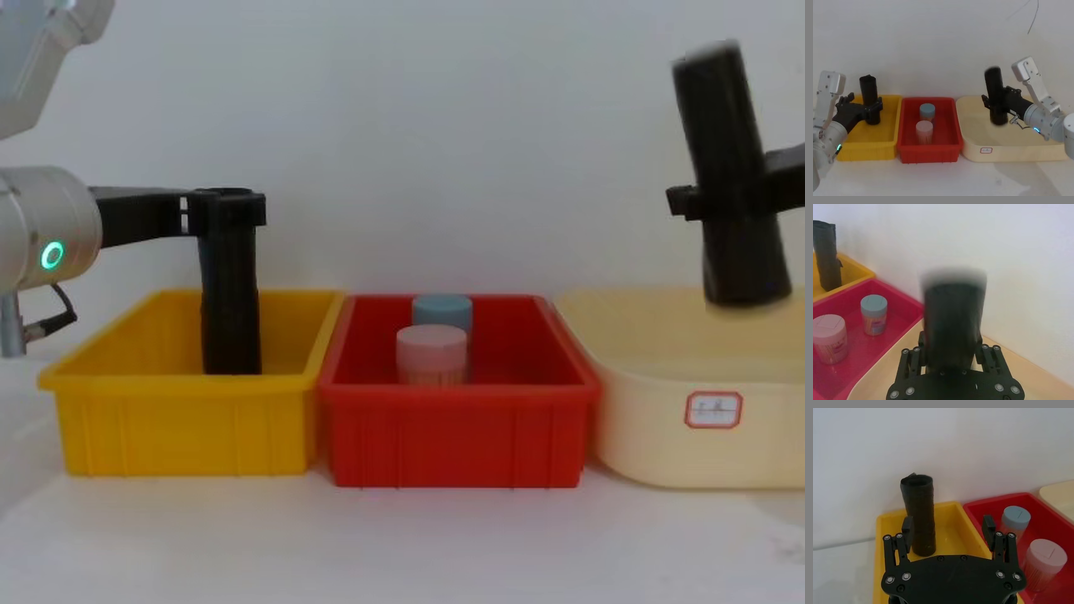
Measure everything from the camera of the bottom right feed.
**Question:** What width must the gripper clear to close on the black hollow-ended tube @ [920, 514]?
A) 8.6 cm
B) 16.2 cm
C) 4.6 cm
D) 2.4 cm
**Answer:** C)

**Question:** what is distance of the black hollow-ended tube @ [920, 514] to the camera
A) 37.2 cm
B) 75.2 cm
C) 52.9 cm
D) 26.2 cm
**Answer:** D)

